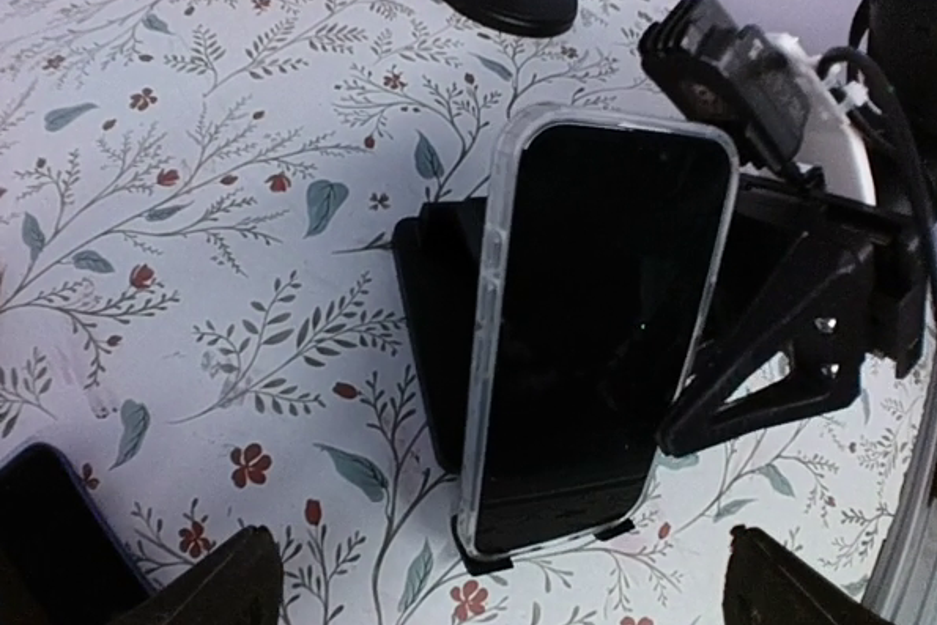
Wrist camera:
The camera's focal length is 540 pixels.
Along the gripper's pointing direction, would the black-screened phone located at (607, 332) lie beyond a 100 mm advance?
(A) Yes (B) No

(B)

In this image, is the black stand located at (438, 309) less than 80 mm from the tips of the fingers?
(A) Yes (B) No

(B)

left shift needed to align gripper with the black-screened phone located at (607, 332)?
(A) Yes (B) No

(B)

